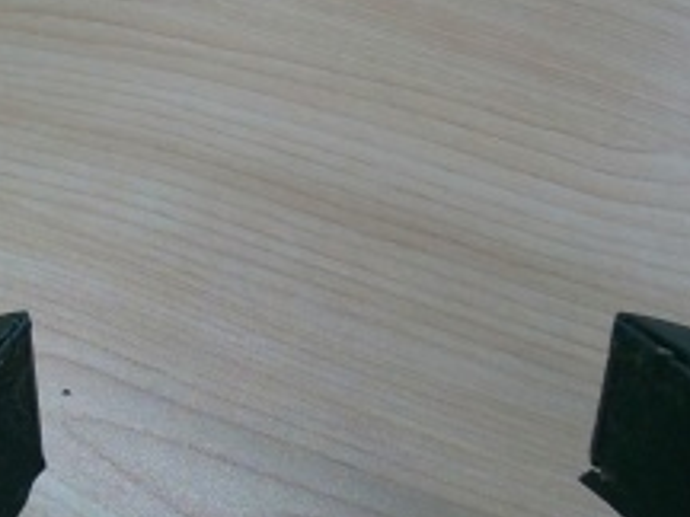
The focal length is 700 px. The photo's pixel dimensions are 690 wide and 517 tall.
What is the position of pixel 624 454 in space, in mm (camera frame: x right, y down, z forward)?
(36, 26, 95)

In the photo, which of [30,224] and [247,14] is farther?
[247,14]

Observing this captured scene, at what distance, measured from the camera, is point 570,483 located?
139 mm

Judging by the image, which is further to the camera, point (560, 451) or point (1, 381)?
point (560, 451)

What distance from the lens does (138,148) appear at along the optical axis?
0.182 meters

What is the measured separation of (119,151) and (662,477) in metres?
0.146

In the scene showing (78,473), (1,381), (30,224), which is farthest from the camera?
(30,224)

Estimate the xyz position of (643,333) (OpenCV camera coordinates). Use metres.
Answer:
(0.037, 0.010, 0.091)

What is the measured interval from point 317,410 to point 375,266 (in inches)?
1.55

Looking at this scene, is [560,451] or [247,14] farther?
[247,14]

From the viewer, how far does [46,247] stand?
0.160 meters

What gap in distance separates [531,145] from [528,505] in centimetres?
9.8

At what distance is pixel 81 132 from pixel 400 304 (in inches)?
3.86

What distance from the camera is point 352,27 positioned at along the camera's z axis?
0.717 feet

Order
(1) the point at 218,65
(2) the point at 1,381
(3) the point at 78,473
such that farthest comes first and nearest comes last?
(1) the point at 218,65
(3) the point at 78,473
(2) the point at 1,381

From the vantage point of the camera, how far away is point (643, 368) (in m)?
0.090

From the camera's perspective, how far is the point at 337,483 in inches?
5.29

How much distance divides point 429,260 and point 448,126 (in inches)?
1.81

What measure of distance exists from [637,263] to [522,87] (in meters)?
0.063

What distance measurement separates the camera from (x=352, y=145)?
189 mm

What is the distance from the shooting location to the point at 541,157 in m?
0.192

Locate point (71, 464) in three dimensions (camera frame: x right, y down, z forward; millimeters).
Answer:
(-54, 41, 130)

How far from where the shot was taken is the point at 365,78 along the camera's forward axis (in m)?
0.205
